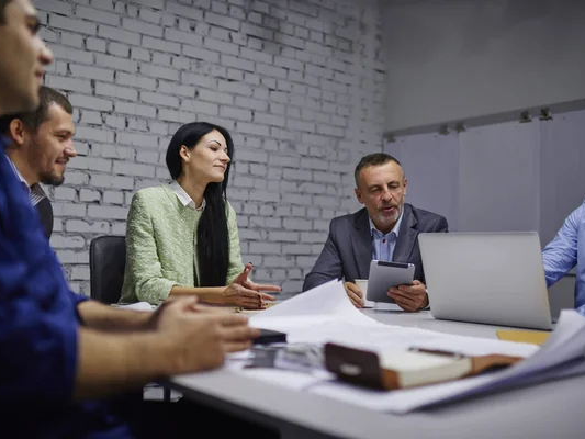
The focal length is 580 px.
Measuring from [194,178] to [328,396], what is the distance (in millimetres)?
1972

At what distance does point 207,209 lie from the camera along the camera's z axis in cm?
261

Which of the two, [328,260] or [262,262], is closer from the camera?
[328,260]

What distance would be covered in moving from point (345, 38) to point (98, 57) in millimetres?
2143

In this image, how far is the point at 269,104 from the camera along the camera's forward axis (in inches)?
168

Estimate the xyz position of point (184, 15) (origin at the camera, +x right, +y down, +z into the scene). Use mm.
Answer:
(-718, -1359, 3826)

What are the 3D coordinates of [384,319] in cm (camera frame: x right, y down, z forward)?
(24, 27, 154)

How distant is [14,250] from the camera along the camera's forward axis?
68 cm

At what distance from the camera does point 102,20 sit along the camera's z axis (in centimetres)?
345

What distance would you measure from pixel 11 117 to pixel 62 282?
1144mm

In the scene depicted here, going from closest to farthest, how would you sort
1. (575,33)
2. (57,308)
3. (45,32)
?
(57,308), (45,32), (575,33)

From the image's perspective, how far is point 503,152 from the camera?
13.7 ft

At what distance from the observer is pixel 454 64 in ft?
14.8

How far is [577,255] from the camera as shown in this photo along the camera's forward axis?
2246mm

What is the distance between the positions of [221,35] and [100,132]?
1.15m

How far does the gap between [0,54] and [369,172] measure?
2.09 m

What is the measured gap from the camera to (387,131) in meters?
4.99

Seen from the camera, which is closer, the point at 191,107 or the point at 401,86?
the point at 191,107

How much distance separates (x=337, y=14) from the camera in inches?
185

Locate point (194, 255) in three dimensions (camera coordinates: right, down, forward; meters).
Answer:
(-0.43, 0.16, 2.52)

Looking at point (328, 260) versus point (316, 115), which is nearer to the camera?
point (328, 260)

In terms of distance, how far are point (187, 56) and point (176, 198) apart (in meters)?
1.65

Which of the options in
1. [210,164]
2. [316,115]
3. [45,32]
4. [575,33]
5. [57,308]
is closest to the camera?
[57,308]
